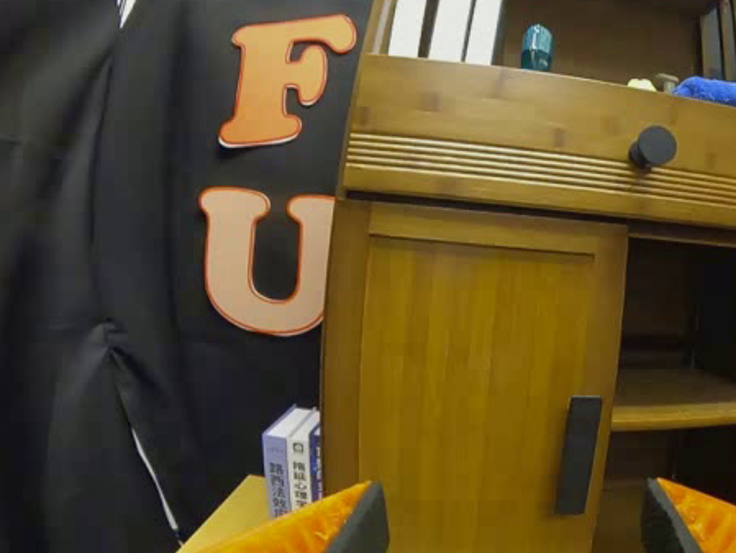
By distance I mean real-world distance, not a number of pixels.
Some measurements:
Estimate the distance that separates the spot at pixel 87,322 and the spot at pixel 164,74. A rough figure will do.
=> Around 647 mm
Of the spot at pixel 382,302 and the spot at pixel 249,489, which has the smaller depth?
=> The spot at pixel 382,302
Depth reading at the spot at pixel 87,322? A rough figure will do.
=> Around 1009 mm
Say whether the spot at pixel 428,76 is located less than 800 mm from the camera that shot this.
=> Yes
